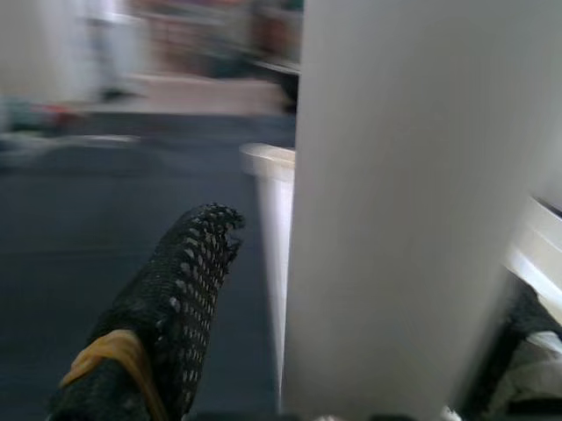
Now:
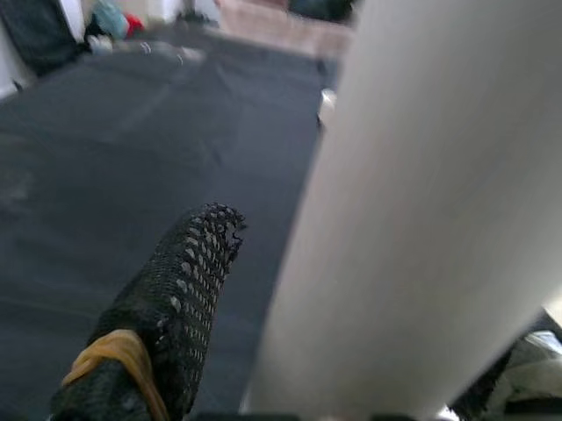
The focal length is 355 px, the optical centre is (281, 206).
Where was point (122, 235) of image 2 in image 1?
hidden
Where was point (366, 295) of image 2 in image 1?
out of view
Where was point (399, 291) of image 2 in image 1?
out of view
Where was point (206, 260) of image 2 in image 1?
on the gripper
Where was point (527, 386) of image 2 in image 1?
on the gripper
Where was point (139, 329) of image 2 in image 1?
on the gripper
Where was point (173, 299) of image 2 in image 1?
on the gripper
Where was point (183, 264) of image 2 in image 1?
on the gripper
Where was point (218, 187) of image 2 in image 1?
hidden
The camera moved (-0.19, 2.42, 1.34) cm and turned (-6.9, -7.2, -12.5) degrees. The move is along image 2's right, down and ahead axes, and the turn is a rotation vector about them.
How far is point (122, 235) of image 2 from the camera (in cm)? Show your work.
Same point in image 1: hidden, so can't triangulate
Estimated depth ≈ 29.5 cm
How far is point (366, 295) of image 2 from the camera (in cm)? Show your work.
Same point in image 1: out of view, so can't triangulate
Estimated depth ≈ 6.1 cm
